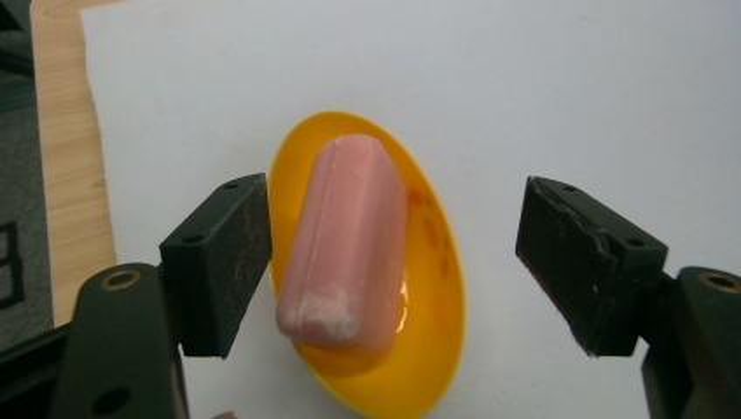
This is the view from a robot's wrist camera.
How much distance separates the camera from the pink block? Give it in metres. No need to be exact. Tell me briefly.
Looking through the camera, the pink block is about 0.11 metres away.
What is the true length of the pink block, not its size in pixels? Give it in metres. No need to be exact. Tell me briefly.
Based on the photo, the length of the pink block is estimated at 0.07 metres.
